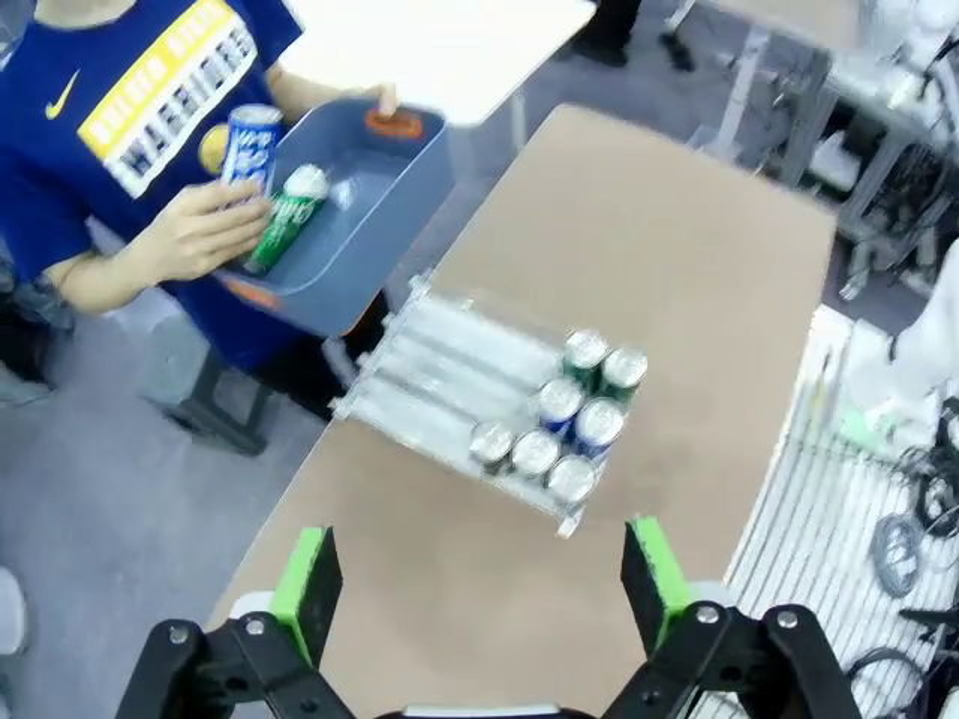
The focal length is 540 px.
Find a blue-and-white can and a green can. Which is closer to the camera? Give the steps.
Blue-and-white can: pixel (255, 123), depth ≈ 44.6 cm
Green can: pixel (585, 352), depth ≈ 63.1 cm
Compare the depths: 44.6 < 63.1
Closer: blue-and-white can
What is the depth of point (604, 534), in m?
0.681
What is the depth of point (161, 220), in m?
0.448
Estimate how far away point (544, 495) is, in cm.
69.8
